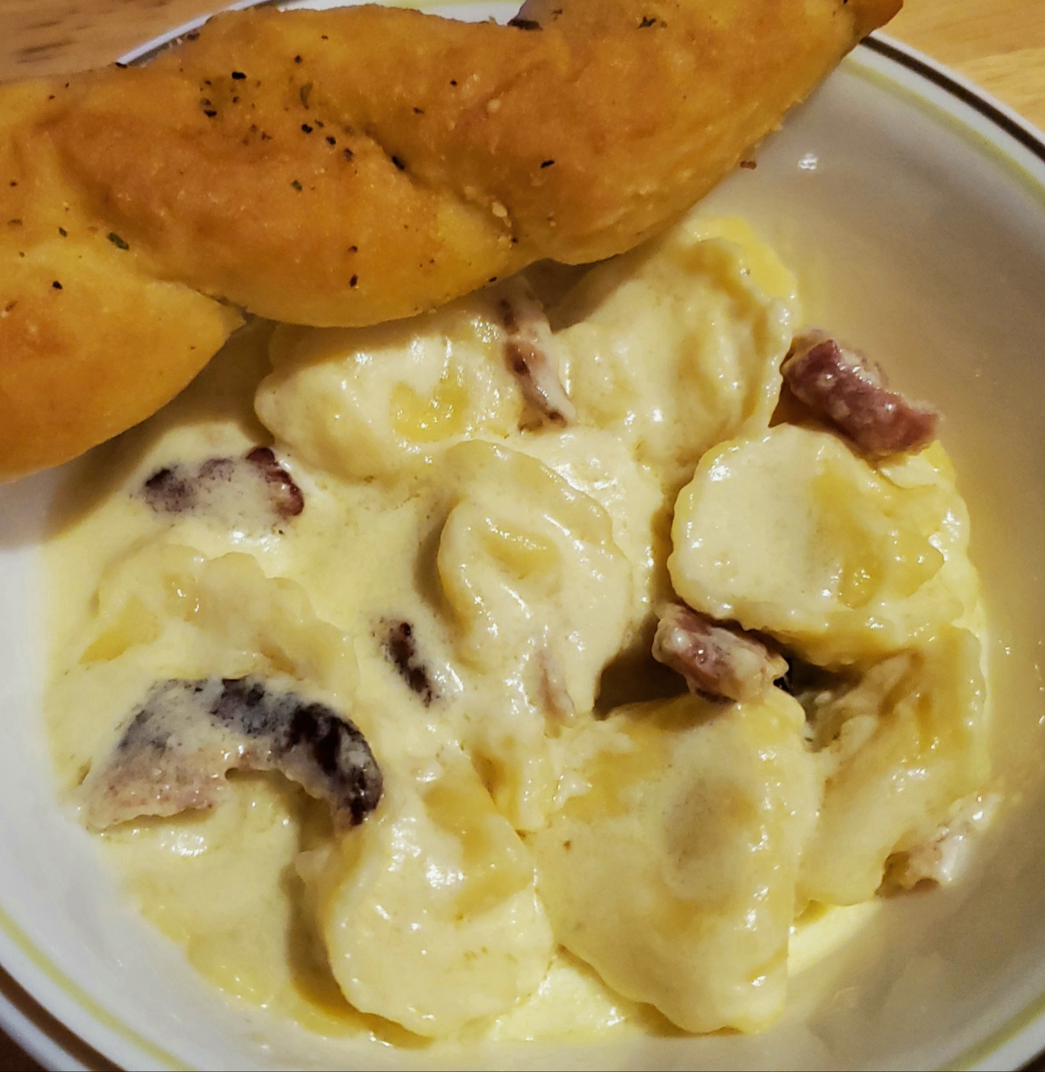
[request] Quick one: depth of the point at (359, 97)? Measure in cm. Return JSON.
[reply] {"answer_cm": 20.9}
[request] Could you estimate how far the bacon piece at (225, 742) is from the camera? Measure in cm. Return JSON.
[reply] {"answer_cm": 21.2}
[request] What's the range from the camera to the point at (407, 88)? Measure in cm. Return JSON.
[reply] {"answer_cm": 20.8}
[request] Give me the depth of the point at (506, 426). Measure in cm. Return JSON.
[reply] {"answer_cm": 23.5}
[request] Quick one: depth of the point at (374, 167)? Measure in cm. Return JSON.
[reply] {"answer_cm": 20.8}
